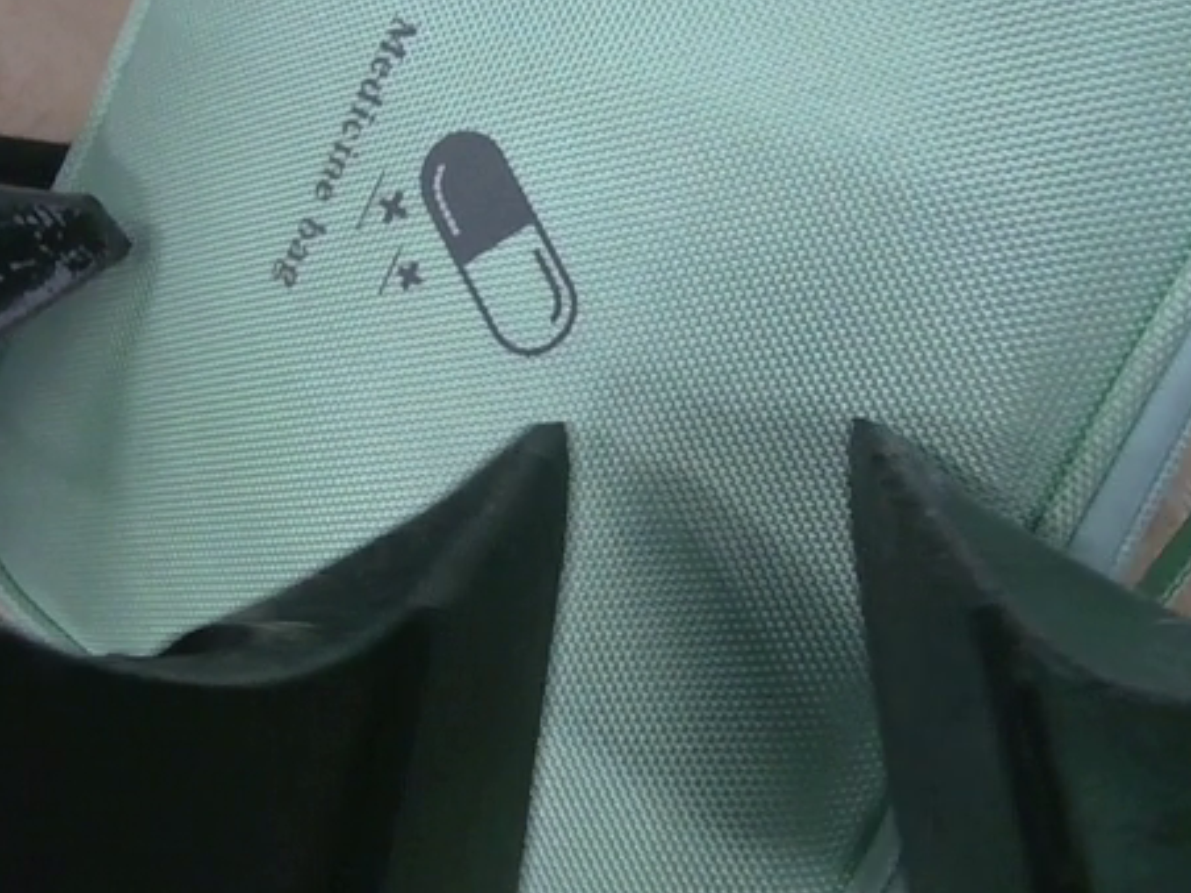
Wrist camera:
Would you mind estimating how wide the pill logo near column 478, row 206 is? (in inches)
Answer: Approximately 0.6 inches
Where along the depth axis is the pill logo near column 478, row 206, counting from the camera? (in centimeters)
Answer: Approximately 17.1 centimeters
